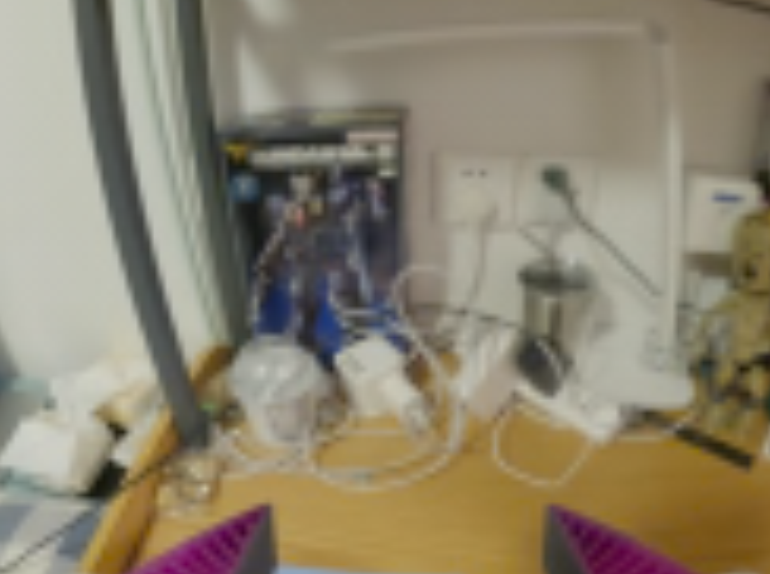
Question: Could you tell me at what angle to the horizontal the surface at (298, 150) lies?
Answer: ~86 degrees

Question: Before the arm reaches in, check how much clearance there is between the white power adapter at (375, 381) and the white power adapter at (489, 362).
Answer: ~3.5 cm

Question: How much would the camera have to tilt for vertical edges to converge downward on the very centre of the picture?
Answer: ~59 degrees

